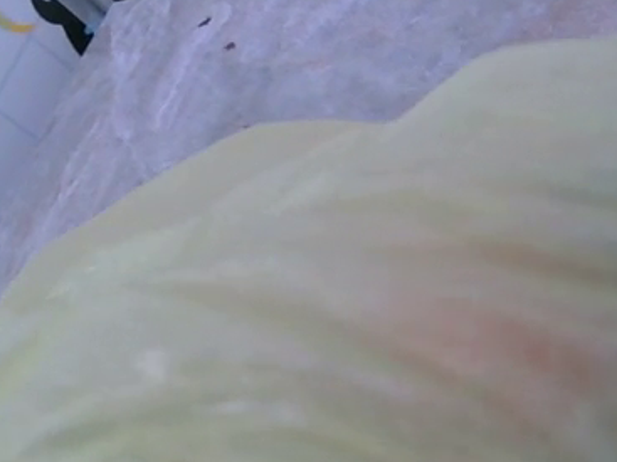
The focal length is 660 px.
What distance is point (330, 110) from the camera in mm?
378

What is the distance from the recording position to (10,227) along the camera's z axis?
531mm

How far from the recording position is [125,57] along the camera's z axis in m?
0.558

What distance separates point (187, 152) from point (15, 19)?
0.978 feet

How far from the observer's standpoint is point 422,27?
36.6cm

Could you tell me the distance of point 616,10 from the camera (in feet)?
0.976

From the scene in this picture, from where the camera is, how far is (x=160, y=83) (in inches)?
19.85

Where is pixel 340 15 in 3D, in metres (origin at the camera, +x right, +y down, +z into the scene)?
(0.020, -0.133, 0.415)

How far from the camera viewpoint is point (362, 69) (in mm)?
379

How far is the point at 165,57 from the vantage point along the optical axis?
51.7 cm

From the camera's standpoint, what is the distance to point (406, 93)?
349 millimetres

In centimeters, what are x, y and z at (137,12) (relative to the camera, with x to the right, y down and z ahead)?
(-14.8, -18.8, 58.5)

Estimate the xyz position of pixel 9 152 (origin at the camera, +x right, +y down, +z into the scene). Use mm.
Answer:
(-277, -73, 626)
